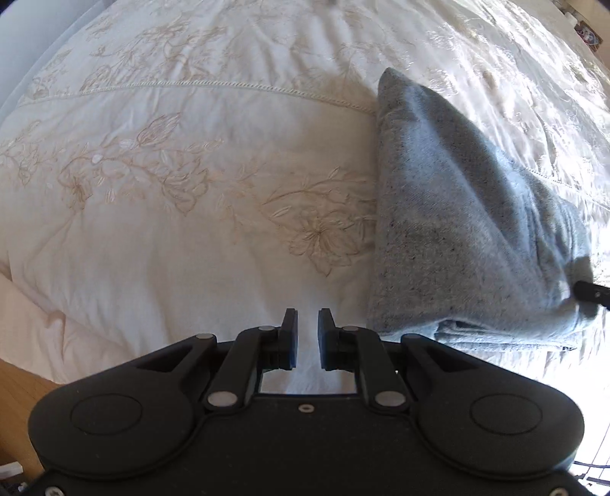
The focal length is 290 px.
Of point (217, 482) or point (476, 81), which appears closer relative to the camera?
point (217, 482)

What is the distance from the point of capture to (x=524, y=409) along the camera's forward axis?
0.05 metres

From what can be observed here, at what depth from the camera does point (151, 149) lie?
23.7 centimetres

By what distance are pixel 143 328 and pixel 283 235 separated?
145mm

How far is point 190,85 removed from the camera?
256 mm

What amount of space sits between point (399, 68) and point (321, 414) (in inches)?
14.54

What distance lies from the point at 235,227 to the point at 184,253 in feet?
0.16

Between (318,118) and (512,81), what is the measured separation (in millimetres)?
384

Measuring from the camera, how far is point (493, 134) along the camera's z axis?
29.6 cm

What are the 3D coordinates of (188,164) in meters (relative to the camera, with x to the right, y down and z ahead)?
(-0.118, -0.085, 0.242)

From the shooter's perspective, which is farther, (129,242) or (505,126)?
(505,126)

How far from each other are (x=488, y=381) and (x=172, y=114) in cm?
32.7

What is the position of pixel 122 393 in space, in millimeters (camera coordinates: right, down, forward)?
(-49, 36, 54)

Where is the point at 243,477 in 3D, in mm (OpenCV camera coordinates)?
(-13, 40, 39)

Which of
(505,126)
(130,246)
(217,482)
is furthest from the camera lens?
(505,126)

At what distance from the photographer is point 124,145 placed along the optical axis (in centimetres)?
23.2

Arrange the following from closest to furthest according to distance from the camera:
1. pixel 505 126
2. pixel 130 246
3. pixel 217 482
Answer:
pixel 217 482
pixel 130 246
pixel 505 126

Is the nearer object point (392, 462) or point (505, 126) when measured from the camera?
point (392, 462)

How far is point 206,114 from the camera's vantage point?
0.840ft

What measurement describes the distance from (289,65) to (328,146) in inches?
4.85

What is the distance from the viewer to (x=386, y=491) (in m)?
0.04

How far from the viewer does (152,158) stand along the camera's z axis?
0.24 m

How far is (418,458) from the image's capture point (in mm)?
42
